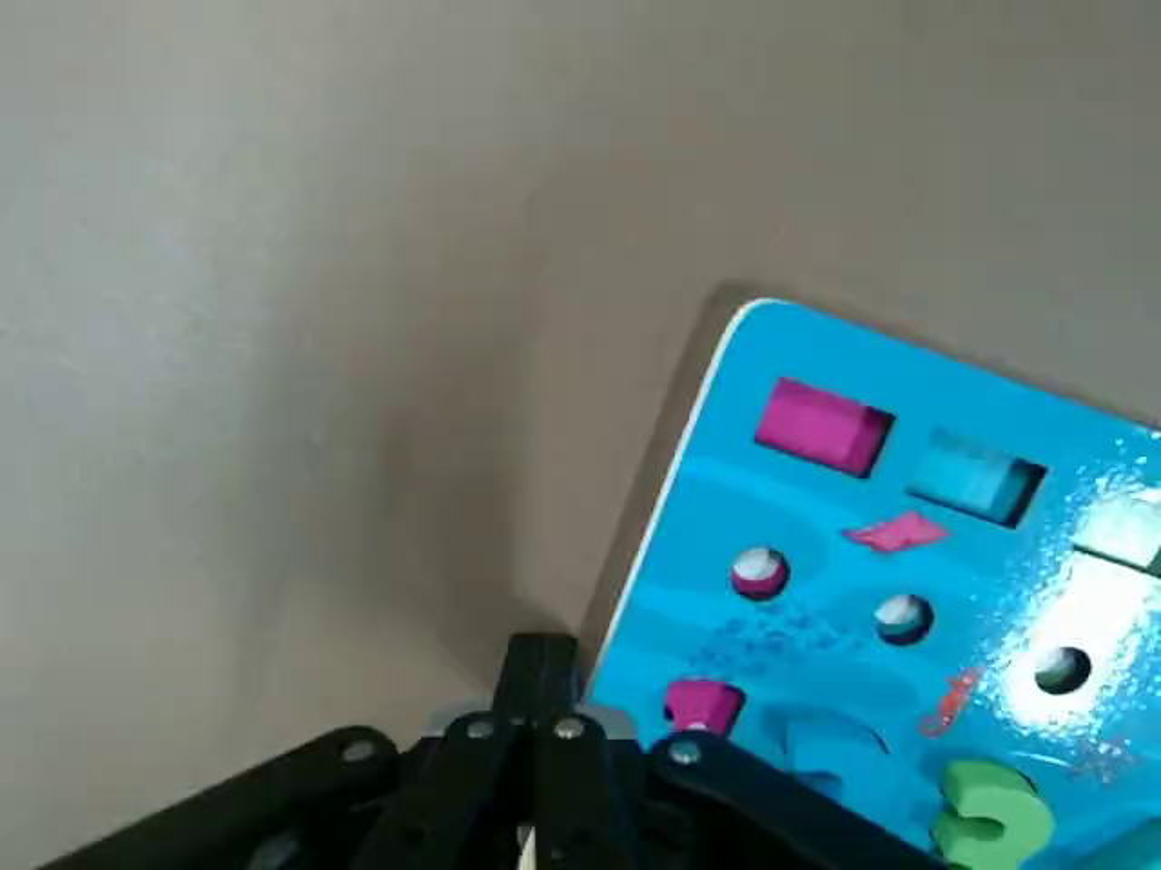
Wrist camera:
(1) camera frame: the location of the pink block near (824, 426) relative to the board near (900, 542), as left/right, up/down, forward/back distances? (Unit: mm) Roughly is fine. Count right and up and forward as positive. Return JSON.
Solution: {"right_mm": -17, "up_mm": 24, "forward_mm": -4}
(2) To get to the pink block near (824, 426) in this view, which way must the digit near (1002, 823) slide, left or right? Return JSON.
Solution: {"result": "left"}
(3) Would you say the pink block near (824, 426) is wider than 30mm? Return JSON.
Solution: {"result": false}
